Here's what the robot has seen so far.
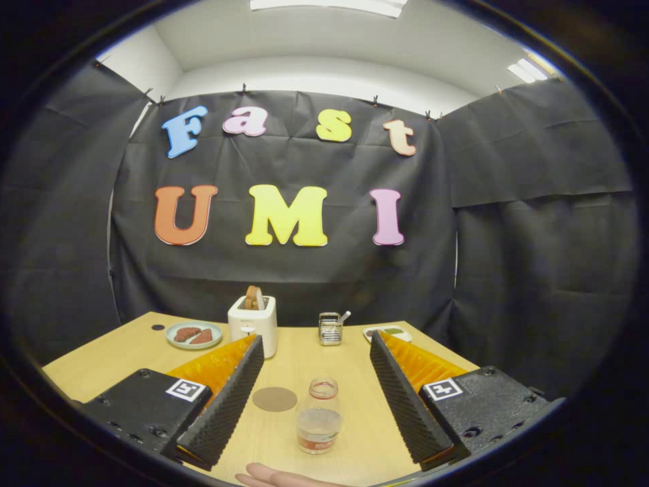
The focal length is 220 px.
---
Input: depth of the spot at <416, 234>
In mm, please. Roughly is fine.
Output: 988 mm
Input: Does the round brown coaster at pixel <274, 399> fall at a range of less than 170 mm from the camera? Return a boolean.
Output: false
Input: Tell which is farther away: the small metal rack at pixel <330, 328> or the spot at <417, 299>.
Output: the spot at <417, 299>
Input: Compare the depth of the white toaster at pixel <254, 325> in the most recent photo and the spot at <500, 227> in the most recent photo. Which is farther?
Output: the spot at <500, 227> in the most recent photo
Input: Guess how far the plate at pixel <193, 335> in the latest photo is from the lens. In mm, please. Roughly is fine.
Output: 546 mm
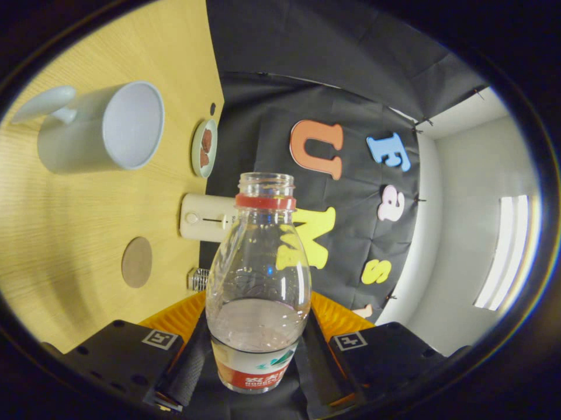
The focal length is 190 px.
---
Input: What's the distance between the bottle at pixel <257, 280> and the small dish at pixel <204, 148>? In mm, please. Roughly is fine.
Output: 524 mm
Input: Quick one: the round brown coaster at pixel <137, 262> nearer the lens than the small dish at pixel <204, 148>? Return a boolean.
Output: true
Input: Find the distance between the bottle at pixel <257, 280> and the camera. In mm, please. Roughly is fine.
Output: 85 mm
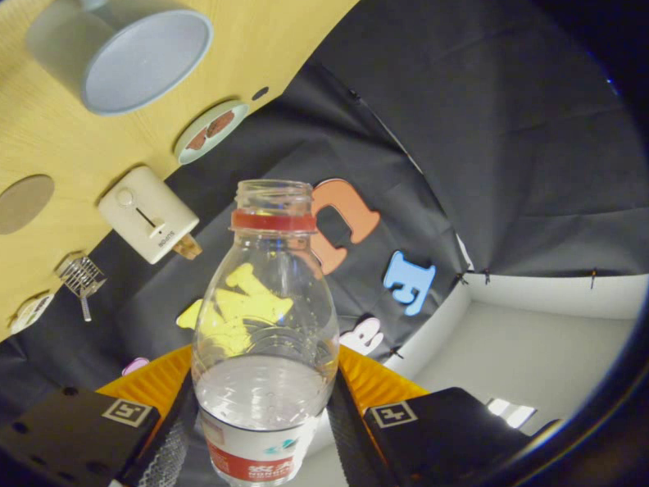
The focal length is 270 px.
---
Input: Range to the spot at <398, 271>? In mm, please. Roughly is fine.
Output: 1151 mm
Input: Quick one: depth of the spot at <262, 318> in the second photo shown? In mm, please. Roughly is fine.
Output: 80 mm
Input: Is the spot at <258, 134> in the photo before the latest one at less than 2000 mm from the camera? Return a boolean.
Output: true
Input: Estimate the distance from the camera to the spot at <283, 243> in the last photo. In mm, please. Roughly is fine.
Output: 94 mm
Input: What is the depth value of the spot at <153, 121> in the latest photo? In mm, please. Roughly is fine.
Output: 257 mm
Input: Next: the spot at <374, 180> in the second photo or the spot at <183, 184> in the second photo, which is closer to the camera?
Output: the spot at <183, 184> in the second photo
